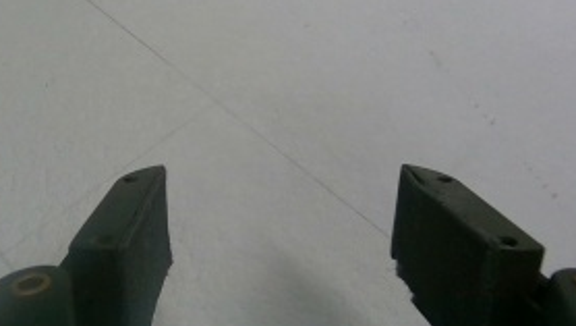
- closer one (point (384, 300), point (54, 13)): point (384, 300)
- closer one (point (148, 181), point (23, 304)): point (23, 304)
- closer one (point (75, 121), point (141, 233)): point (141, 233)
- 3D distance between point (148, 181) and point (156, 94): 9 centimetres
